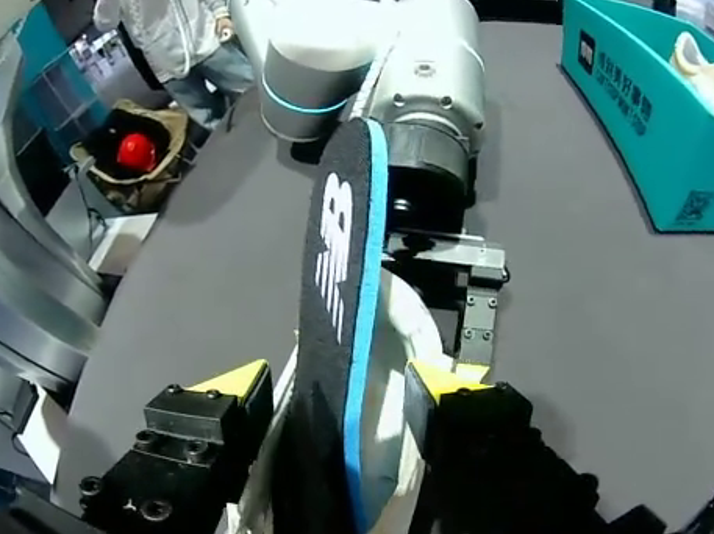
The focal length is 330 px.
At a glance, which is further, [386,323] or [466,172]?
[466,172]

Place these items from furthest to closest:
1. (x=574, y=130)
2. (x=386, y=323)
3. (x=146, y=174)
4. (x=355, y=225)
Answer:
(x=146, y=174) > (x=574, y=130) > (x=386, y=323) > (x=355, y=225)

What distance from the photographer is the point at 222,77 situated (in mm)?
1164

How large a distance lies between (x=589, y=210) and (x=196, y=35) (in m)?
1.483

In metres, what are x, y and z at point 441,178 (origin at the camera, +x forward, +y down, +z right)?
(0.154, -0.043, 0.042)

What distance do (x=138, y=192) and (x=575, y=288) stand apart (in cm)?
192.6

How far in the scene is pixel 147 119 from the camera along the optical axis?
59.72 inches

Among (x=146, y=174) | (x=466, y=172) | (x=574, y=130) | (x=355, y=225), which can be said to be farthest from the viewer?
(x=146, y=174)

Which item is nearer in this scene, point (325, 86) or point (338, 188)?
point (338, 188)

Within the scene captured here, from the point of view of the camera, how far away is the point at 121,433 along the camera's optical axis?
0.241 meters

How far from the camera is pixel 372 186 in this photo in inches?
3.81

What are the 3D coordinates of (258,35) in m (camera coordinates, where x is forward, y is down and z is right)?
(0.311, -0.275, -0.114)

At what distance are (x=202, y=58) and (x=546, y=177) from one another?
1383 millimetres

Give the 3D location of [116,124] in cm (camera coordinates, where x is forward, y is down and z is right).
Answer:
(147.7, -84.9, -145.2)

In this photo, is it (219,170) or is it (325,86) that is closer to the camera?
(325,86)

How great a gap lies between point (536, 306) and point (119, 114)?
7.211 feet

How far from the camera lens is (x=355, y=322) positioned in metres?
0.096

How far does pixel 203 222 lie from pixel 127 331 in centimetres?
16.7

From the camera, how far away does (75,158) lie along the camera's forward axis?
120.1 centimetres

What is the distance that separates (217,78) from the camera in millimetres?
1169

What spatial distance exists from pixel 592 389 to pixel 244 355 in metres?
0.280

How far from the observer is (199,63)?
1.091 meters

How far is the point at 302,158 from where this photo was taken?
402mm
